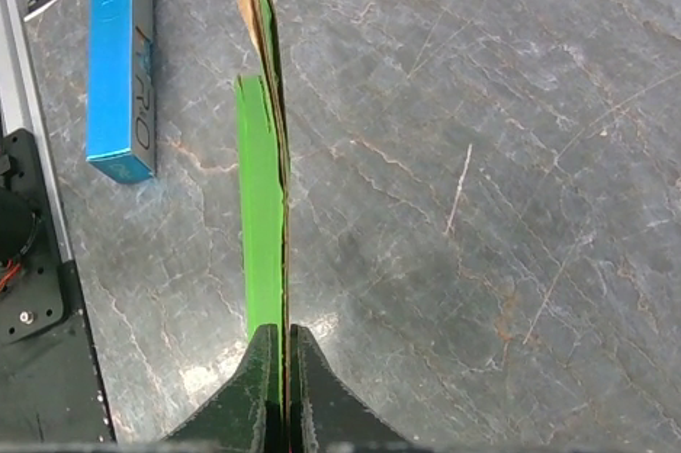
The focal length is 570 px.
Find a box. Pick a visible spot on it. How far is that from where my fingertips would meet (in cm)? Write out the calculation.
Where the fingertips would meet: pixel (283, 337), depth ≈ 14.9 cm
Box: pixel (122, 100), depth ≈ 45.2 cm
Forward = object depth − fingertip depth = 45.2 − 14.9 = 30.3 cm
Right of the fingertips ≈ -13.3 cm
Down from the fingertips ≈ -15.2 cm
Straight-line distance = √(forward² + right² + down²) = √(30.3² + (-13.3)² + (-15.2)²) = 36.4 cm
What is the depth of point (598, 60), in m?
0.388
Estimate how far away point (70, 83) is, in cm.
54.3
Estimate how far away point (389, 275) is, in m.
0.401
